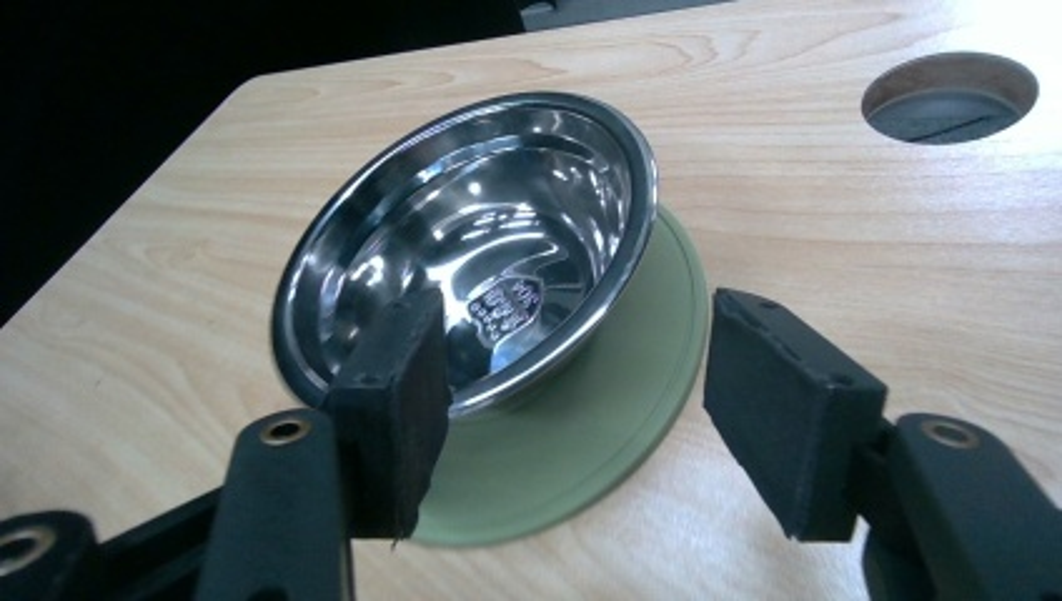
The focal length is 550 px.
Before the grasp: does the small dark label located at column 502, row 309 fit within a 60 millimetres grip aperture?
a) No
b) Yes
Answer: b) Yes
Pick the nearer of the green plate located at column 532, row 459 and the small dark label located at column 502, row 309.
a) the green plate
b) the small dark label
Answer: a) the green plate
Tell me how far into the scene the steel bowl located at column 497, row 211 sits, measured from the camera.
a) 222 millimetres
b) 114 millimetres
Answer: a) 222 millimetres
